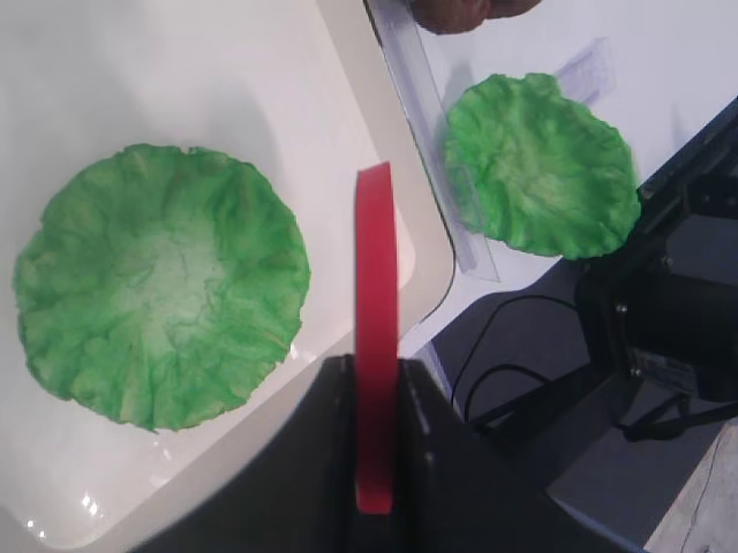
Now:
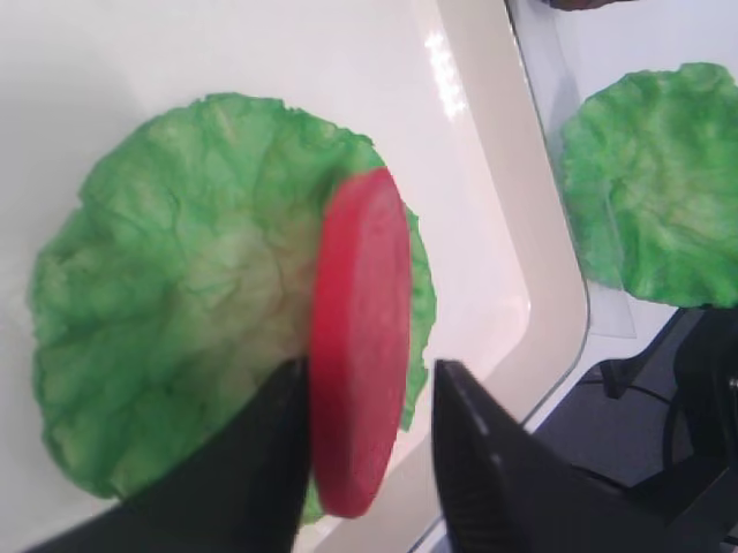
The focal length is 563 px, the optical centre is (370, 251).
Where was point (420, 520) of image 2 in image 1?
hidden
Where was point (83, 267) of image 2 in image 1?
[44, 265]
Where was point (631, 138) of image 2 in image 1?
[499, 125]
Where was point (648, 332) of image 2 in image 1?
[538, 269]
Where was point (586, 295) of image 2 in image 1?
[453, 254]
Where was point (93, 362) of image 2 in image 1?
[57, 321]
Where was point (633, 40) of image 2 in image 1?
[534, 20]
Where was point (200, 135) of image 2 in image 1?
[116, 172]
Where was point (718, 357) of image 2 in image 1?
[610, 287]
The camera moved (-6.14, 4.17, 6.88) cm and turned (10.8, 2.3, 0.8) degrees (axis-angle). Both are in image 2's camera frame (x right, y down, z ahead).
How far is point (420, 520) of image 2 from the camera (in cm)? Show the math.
In image 1: hidden, so can't triangulate
Depth by eye ≈ 20.5 cm
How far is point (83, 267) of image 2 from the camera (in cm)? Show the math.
In image 1: (44, 265)
Lens distortion: small
Corrected for the turn = (44, 265) rotated by (-10.8, -2.3, -0.8) degrees = (6, 380)
Disparity in y = 380 - 267 = 113 px
Pixels from centre = 380 - 251 = 129 px
Depth = (focal length * move down - pixels from centre * move ahead) / disparity = (563 * 4.17 - 129 * 6.88) / 113 = (2347.71 - 887.52) / 113 = 1460.19 / 113 = 12.9 cm
